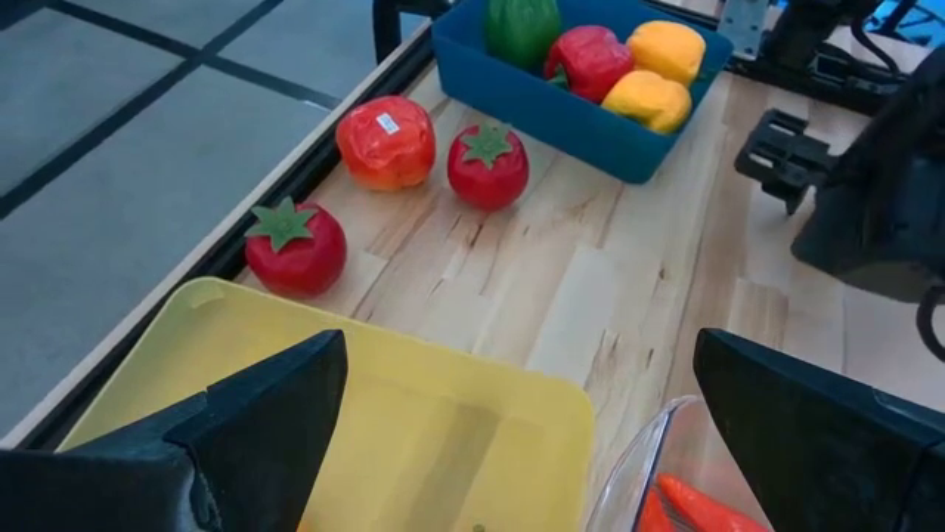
the tomatoes at x=488, y=164 forward offset from the jaw tips along the approach axis ... 0.274 m
distance from fingertips to the yellow bin at x=369, y=398 ... 0.237 m
the tomatoes at x=488, y=164 offset from gripper (L/R) ... left: 0.003 m
wrist cam up-down from the gripper axis to the tomatoes at x=488, y=164 ... up: 0.007 m
